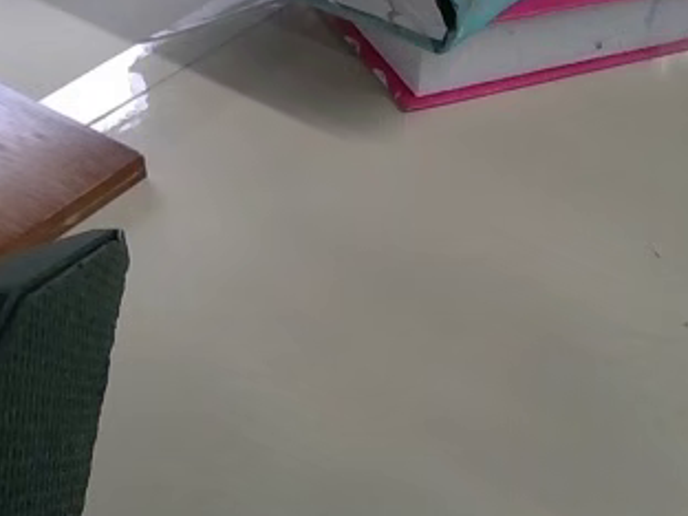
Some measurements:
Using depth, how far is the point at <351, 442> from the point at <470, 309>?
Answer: 47 mm
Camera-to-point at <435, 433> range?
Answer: 175 mm
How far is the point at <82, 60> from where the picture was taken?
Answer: 287 mm
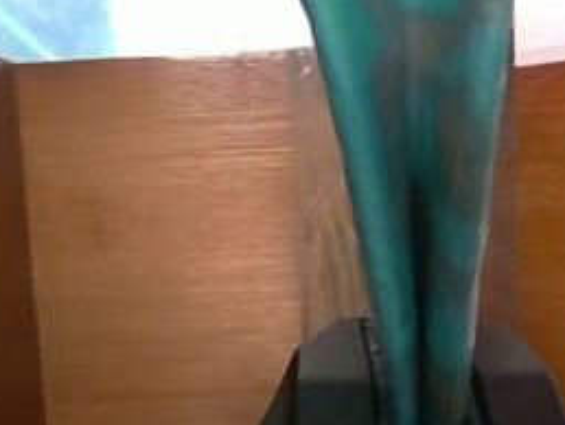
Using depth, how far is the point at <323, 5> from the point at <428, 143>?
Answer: 14 mm
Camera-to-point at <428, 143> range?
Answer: 67 mm
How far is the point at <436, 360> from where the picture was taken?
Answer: 69 mm
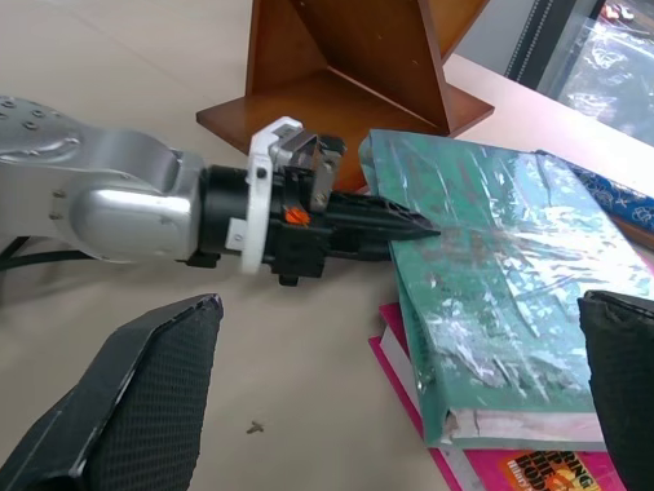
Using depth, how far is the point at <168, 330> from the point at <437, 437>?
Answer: 157 mm
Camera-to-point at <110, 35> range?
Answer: 530 mm
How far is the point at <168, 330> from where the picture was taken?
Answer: 79 mm
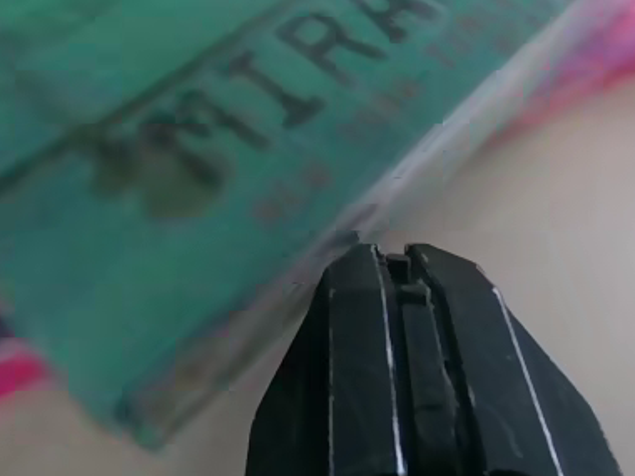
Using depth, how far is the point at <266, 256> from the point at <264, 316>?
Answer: 9 mm
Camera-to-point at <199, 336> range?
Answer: 73 mm
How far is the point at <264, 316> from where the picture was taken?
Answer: 83 mm
